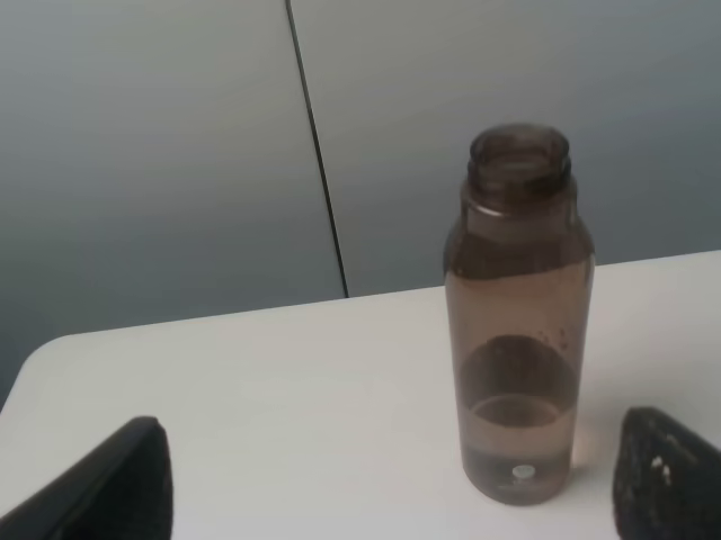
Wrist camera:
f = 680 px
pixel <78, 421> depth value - 46.0 centimetres.
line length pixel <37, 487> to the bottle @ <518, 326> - 31.2 centimetres.
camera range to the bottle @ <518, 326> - 29.4 centimetres.
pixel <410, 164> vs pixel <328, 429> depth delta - 18.4 centimetres.
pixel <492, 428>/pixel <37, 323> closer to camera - Pixel <492, 428>.
